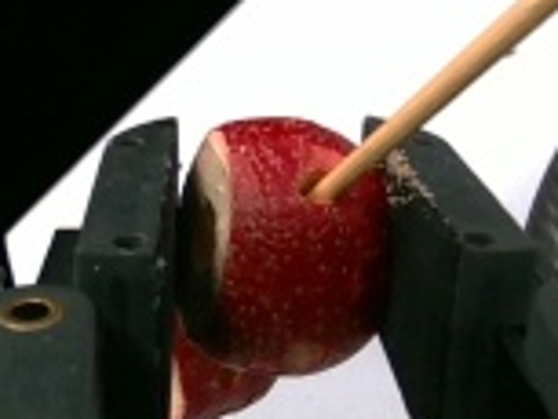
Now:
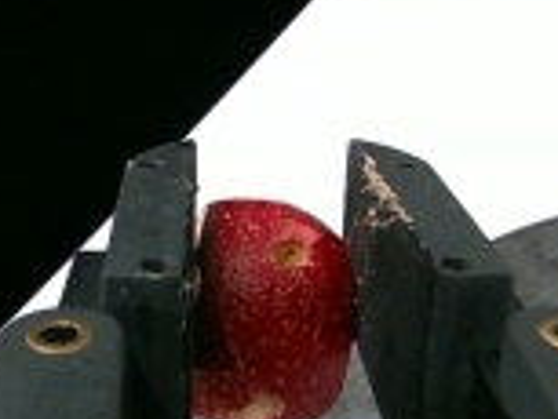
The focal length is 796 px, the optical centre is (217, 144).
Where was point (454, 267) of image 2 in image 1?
on the gripper
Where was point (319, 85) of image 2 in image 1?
out of view
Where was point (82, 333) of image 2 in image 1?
on the gripper
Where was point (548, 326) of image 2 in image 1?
on the gripper
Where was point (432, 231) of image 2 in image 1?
on the gripper
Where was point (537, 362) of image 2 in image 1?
on the gripper
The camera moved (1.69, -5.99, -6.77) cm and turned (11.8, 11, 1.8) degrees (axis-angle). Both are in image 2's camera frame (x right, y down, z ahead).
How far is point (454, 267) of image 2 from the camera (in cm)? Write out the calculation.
In image 1: it moves with the camera, so can't triangulate
Depth by eye ≈ 7.5 cm
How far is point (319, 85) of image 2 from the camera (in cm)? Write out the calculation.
In image 1: out of view, so can't triangulate
Depth by eye ≈ 52.9 cm
